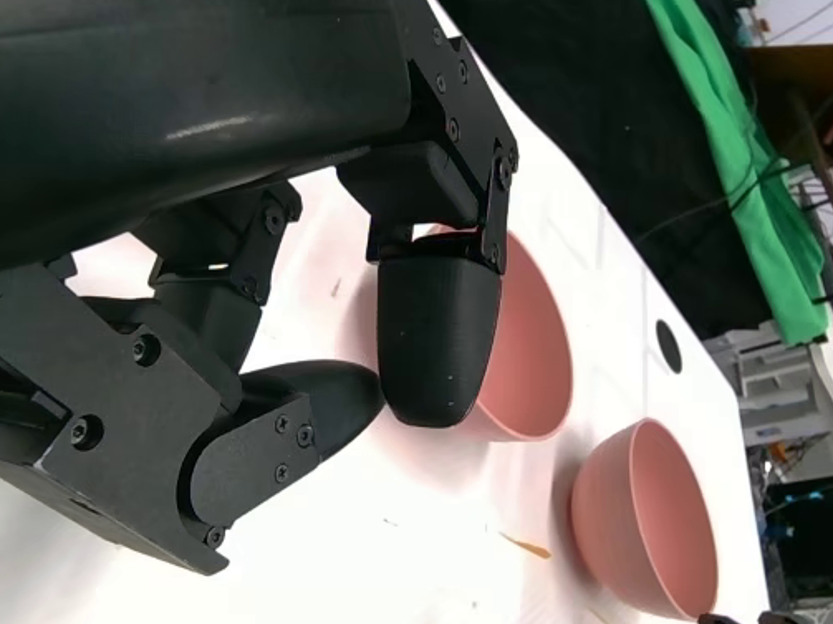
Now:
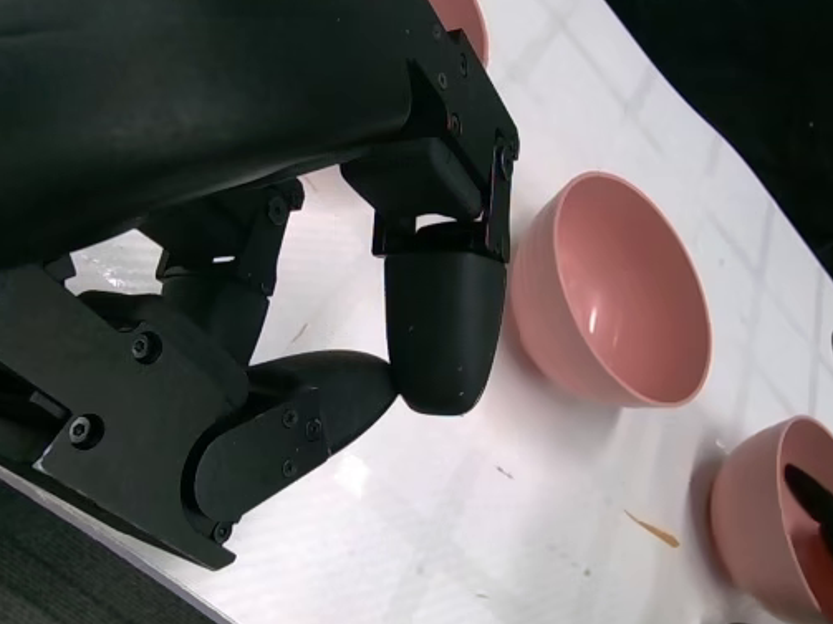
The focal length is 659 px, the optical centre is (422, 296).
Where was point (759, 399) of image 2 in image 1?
[603, 398]
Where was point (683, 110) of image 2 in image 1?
[521, 121]
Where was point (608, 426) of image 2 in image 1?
[479, 455]
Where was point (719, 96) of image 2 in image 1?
[546, 99]
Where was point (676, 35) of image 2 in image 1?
[506, 40]
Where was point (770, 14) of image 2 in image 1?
[589, 24]
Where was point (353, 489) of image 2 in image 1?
[240, 578]
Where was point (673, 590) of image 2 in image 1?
[547, 600]
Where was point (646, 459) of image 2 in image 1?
[515, 477]
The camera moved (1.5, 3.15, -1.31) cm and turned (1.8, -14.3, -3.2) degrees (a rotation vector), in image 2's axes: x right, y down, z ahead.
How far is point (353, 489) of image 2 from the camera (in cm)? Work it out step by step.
In image 1: (240, 578)
Lens distortion: small
Without the rotation = (240, 578) rotated by (-1.8, 14.3, 3.2) degrees = (392, 585)
Parallax in y = 585 − 489 = 96 px
Pixels from centre = 585 − 296 = 289 px
Depth = (focal length × move down − pixels from centre × move ahead) / parallax = (659 × 3.15 − 289 × (-1.31)) / 96 = (2075.85 − (-378.59)) / 96 = 2454.44 / 96 = 25.6 cm
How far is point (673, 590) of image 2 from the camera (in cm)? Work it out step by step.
In image 1: (547, 600)
Lens distortion: small
Without the rotation = (547, 600) rotated by (-1.8, 14.3, 3.2) degrees = (713, 664)
Parallax in y = 664 − 590 = 74 px
Pixels from centre = 664 − 296 = 368 px
Depth = (focal length × move down − pixels from centre × move ahead) / parallax = (659 × 3.15 − 368 × (-1.31)) / 74 = (2075.85 − (-482.08)) / 74 = 2557.93 / 74 = 34.6 cm
